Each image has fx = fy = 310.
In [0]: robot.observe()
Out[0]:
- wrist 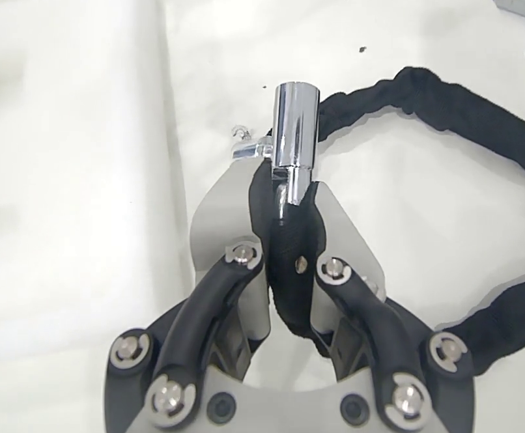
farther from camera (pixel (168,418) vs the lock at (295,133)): the lock at (295,133)
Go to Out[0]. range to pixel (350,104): 0.185 m
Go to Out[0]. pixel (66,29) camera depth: 0.196 m
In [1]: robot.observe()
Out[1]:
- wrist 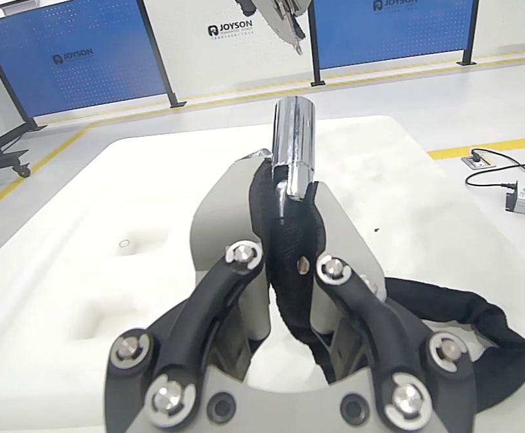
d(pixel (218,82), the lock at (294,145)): 3.204 m
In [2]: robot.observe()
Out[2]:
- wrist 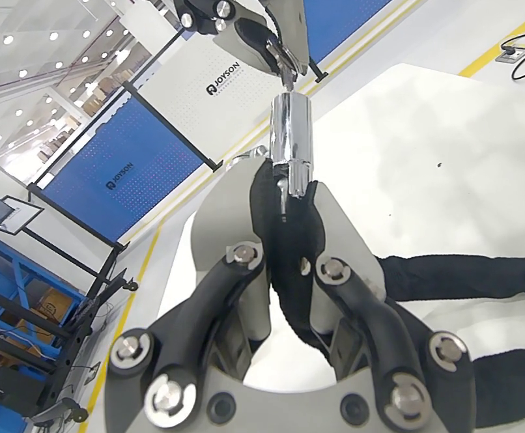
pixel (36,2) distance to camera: 3.972 m
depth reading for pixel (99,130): 3.114 m
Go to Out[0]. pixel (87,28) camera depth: 0.193 m
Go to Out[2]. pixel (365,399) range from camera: 0.062 m
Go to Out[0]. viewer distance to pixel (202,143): 0.204 m
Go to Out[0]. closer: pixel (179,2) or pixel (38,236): pixel (38,236)
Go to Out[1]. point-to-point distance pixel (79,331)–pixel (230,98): 3.046 m
